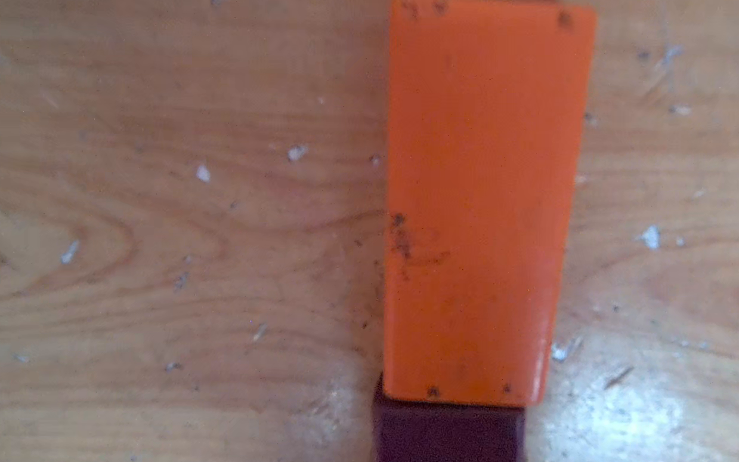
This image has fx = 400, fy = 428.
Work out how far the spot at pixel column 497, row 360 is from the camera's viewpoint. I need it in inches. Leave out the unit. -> 2.5
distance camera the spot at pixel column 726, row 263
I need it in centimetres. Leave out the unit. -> 6.7
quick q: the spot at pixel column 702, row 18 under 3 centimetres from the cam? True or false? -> False.
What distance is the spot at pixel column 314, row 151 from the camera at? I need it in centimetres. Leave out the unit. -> 7.9
